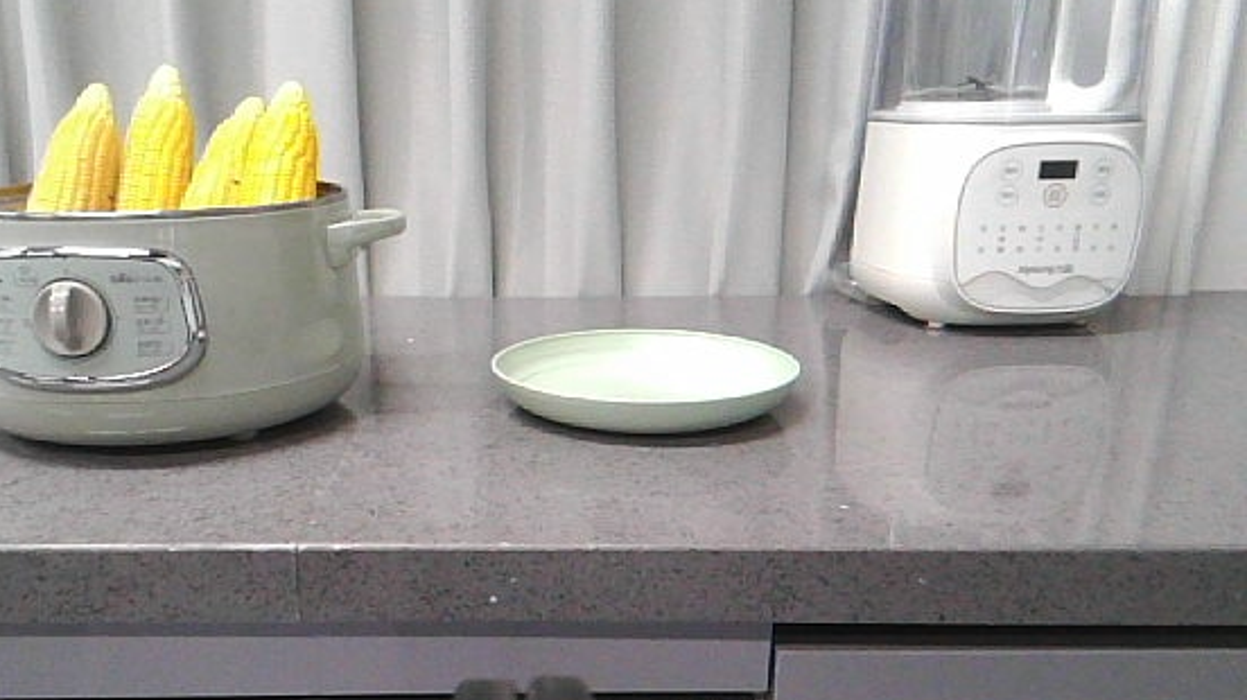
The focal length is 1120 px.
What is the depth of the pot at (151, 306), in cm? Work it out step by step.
True span ≈ 12.4 cm
Edges: (151, 212), (152, 442)
Span in pixels = √((152 − 151)² + (442 − 212)²) = 230 px
Distance = focal length × true span / span in pixels = 1120 × 12.4 / 230 = 60.4 cm
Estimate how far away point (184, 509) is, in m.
0.568
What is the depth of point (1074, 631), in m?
0.541
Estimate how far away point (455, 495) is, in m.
0.584
